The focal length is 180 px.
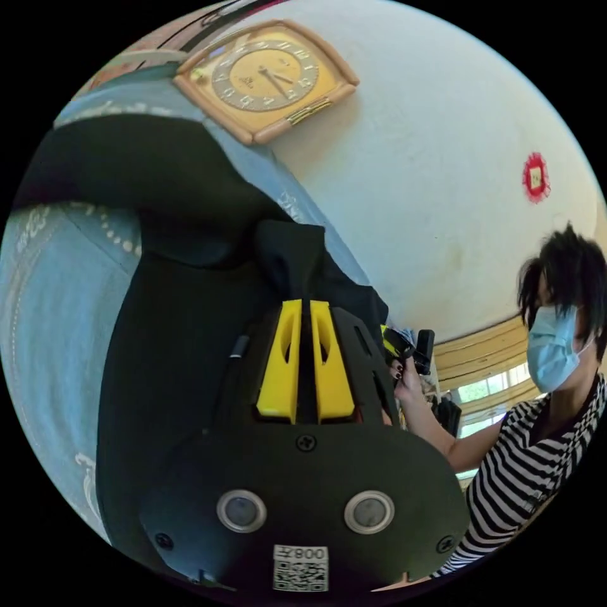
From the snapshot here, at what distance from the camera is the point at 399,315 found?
113.0 centimetres

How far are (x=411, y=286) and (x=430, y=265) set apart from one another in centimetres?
17.3

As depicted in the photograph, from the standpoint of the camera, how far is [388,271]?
82.4 cm

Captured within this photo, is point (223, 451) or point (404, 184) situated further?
point (404, 184)

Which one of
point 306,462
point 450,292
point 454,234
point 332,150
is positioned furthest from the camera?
point 450,292

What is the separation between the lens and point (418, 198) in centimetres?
51.3

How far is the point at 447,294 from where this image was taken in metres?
0.93

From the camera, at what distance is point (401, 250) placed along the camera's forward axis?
0.71m

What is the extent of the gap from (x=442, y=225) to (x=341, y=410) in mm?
868

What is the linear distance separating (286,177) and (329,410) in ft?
1.86

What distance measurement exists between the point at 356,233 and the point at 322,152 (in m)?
0.34

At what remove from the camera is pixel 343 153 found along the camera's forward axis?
42.7cm

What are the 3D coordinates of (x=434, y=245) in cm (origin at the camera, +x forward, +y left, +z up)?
(66.3, -59.1, 29.9)

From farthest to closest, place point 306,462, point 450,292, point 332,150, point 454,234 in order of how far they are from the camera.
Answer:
point 450,292, point 454,234, point 332,150, point 306,462

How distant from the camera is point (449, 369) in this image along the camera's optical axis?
133.9 cm

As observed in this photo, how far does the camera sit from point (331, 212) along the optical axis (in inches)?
23.69

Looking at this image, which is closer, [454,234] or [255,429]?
[255,429]

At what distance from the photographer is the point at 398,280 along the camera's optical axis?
868mm

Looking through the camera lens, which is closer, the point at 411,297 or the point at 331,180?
the point at 331,180

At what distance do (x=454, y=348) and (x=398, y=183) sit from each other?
5.631 ft

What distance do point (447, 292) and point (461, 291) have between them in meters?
0.12

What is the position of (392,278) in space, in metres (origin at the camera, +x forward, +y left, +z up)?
(0.861, -0.455, 0.164)

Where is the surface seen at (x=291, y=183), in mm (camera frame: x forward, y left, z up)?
(447, 46, 376)
